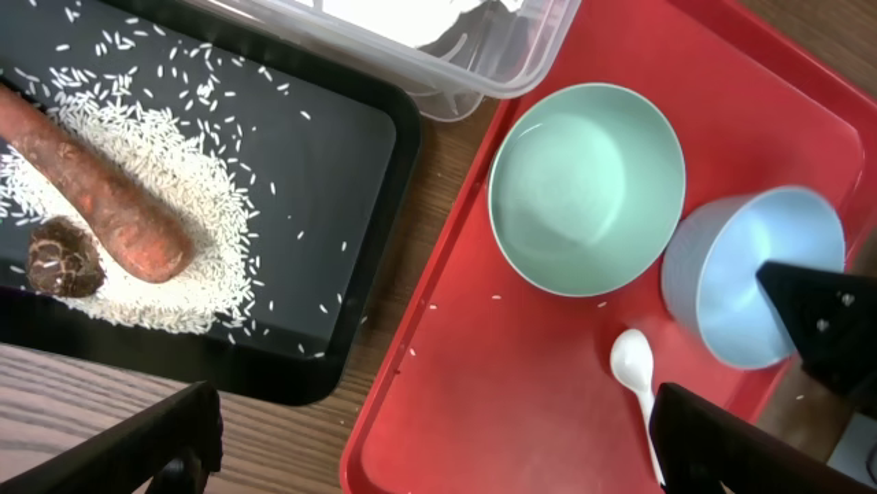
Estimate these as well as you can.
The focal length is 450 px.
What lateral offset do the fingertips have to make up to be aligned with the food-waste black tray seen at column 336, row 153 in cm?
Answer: 6 cm left, more or less.
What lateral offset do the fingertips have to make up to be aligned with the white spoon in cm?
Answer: 14 cm right, more or less.
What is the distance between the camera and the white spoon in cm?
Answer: Roughly 32 cm from the viewpoint.
